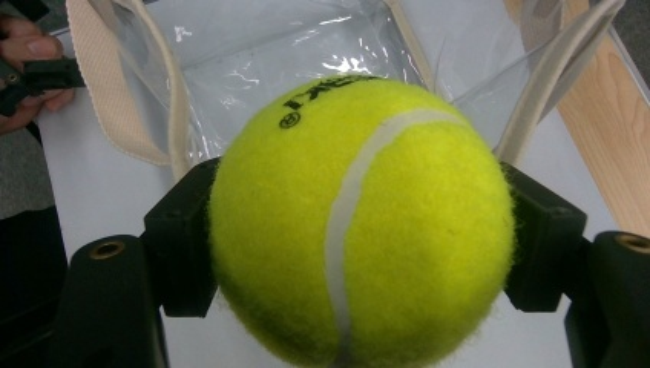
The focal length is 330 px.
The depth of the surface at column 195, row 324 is 30 centimetres.
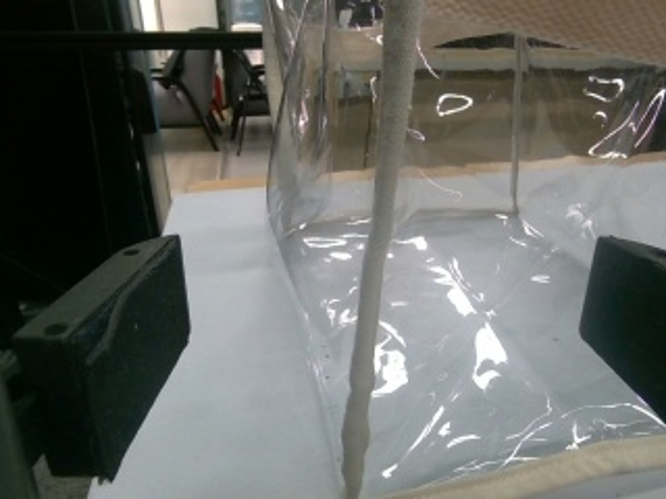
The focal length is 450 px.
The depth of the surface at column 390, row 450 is 18 centimetres.
